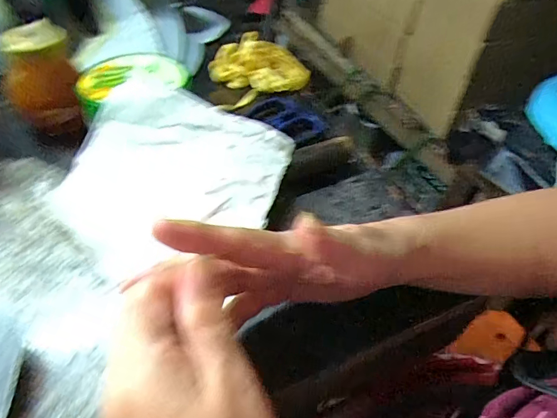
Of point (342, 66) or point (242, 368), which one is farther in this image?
point (342, 66)

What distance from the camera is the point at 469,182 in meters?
0.700

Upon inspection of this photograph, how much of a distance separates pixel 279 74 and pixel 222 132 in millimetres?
186

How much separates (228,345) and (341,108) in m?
1.069

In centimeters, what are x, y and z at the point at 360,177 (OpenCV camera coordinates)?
(8.0, -3.0, 40.2)

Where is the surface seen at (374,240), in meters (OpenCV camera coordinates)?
(0.054, 0.018, 0.232)

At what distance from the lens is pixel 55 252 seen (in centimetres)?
29.7

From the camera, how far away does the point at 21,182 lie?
0.342 meters

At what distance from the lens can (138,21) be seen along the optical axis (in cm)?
52.9

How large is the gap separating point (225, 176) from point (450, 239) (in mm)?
181

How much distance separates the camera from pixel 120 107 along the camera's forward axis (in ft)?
1.186

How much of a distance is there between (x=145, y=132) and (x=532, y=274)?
328 mm

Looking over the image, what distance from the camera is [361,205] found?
0.376 m

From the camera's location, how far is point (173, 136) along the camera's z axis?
1.196 ft

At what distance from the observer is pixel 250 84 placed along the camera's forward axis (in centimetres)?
50.9

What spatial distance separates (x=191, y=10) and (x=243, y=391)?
2.172 ft

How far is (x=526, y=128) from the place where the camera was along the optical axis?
0.623m

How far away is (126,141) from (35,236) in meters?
0.108

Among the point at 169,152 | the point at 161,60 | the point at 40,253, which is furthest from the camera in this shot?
the point at 161,60

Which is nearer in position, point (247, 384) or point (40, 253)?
point (247, 384)

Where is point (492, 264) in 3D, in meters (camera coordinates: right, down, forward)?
(0.150, 0.039, 0.292)

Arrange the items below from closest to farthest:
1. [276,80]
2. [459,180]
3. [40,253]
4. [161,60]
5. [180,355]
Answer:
[180,355]
[40,253]
[161,60]
[276,80]
[459,180]

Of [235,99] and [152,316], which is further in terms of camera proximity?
[235,99]
